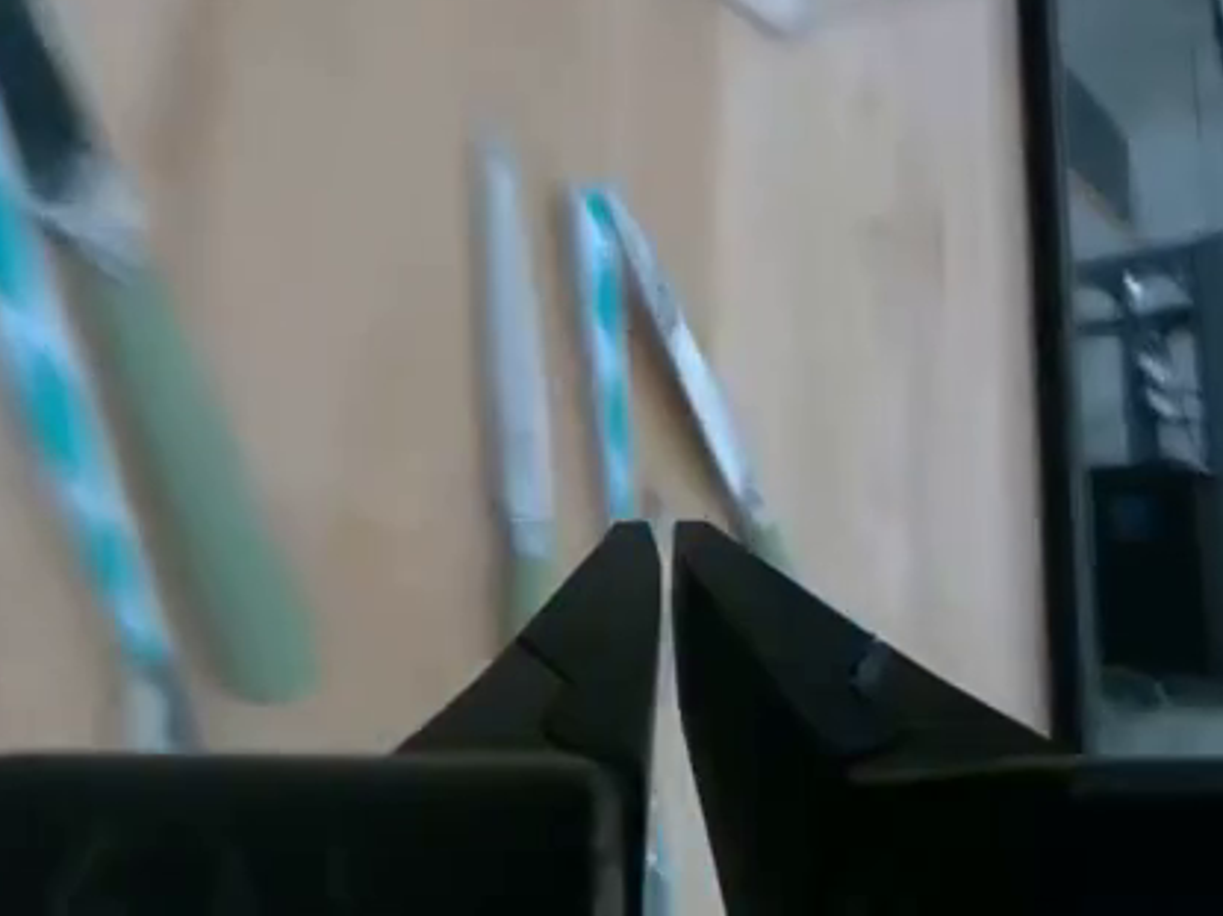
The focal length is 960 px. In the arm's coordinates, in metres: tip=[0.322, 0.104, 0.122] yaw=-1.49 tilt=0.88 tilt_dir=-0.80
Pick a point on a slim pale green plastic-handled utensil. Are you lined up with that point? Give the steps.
Slim pale green plastic-handled utensil: at (251, 608)
Going straight down, the gripper lands at: (201, 548)
Error right in the image ≈ 0.012 m
Error up in the image ≈ -0.013 m
Image right, in the arm's axes = (cos(yaw), sin(yaw)) = (cos(-1.49), sin(-1.49)) = (0.081, -0.997)
Image up, in the arm's axes = (-sin(yaw), cos(yaw)) = (0.997, 0.081)
Move = error right × image right + error up × image up = 0.012 × (0.081, -0.997) + (-0.013) × (0.997, 0.081) = (-0.012, -0.013) m
Goal = tip + move = (0.322, 0.104) + (-0.012, -0.013) = (0.310, 0.091) m
Length of the move = √((-0.012)² + (-0.013)²) = 0.018 m
Lined up (within 0.02 m)? 0.018 < 0.02, so yes
